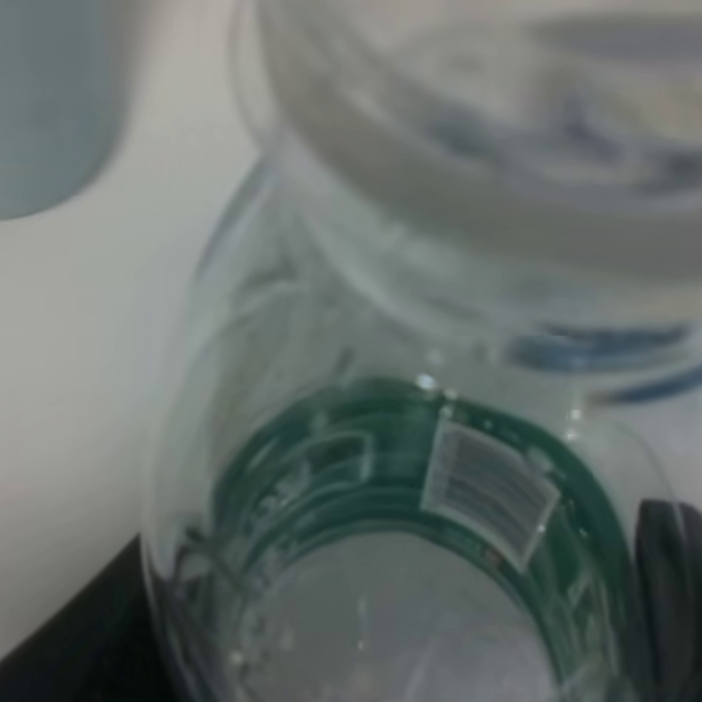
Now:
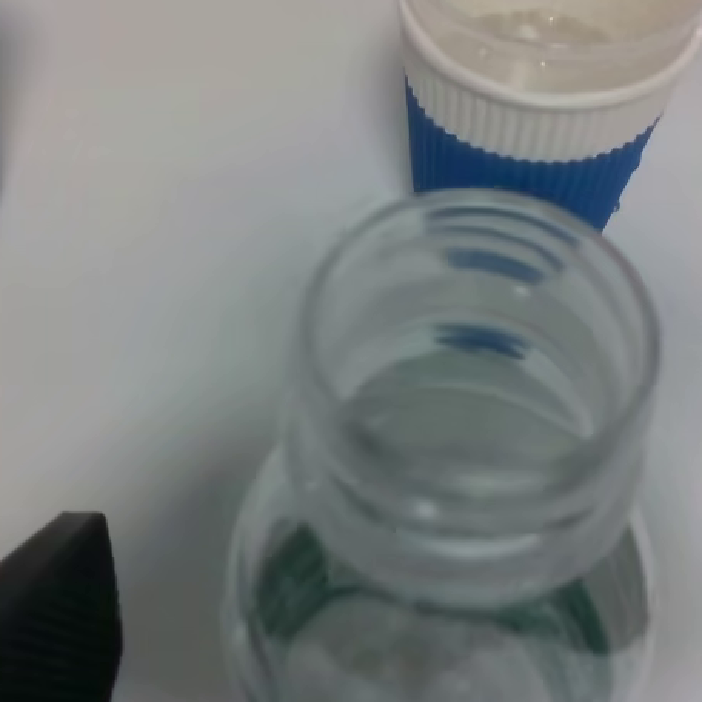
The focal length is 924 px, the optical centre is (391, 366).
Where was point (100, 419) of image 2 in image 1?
[209, 391]
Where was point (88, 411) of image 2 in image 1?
[197, 381]
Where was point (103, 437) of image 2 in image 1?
[210, 411]
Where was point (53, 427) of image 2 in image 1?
[159, 391]
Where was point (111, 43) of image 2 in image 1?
out of view
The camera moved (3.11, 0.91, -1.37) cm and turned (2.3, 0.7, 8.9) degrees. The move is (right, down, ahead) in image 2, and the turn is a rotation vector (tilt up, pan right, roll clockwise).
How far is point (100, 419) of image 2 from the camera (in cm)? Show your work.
In image 1: (209, 391)
Lens distortion: small
Corrected for the turn = (209, 391) rotated by (-2.3, -0.7, -8.9) degrees = (206, 457)
Parallax in x = 206 - 100 = 106 px
Pixels from centre = 206 - 391 = -185 px
Depth = (focal length × move right - pixels from centre × move ahead) / parallax = (924 × 3.11 - (-185) × (-1.37)) / 106 = (2873.64 - 253.45) / 106 = 2620.19 / 106 = 24.7 cm
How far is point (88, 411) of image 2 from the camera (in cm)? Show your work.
In image 1: (197, 381)
Lens distortion: small
Corrected for the turn = (197, 381) rotated by (-2.3, -0.7, -8.9) degrees = (192, 449)
Parallax in x = 192 - 88 = 104 px
Pixels from centre = 192 - 391 = -199 px
Depth = (focal length × move right - pixels from centre × move ahead) / parallax = (924 × 3.11 - (-199) × (-1.37)) / 104 = (2873.64 - 272.63) / 104 = 2601.01 / 104 = 25.0 cm
